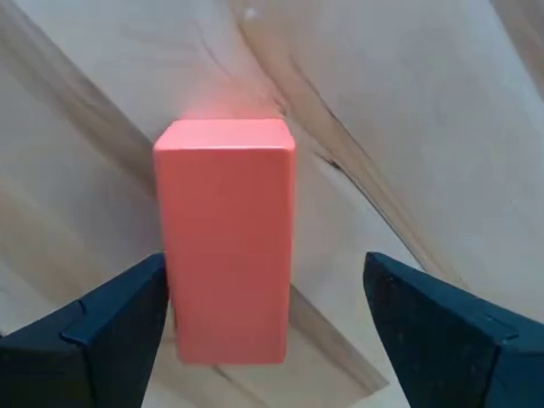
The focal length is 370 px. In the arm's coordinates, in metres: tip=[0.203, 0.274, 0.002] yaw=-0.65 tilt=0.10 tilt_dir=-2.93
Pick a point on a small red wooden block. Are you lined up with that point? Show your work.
Small red wooden block: pixel (223, 240)
Where the gripper would land: (271, 267)
Offset right in the image: about -0.012 m
Offset up in the image: about 0.021 m
Image right, in the arm's axes = (cos(yaw), sin(yaw)) = (cos(-0.65), sin(-0.65)) = (0.796, -0.605)
Image up, in the arm's axes = (-sin(yaw), cos(yaw)) = (0.605, 0.796)
Move = offset right * image right + offset up * image up = -0.012 * (0.796, -0.605) + 0.021 * (0.605, 0.796) = (0.003, 0.024) m
Target = tip + move = (0.203, 0.274) + (0.003, 0.024) = (0.206, 0.298) m
Length of the move = sqrt(0.003^2 + 0.024^2) = 0.024 m
Lined up (within 0.02 m)? 0.024 >= 0.02, so no
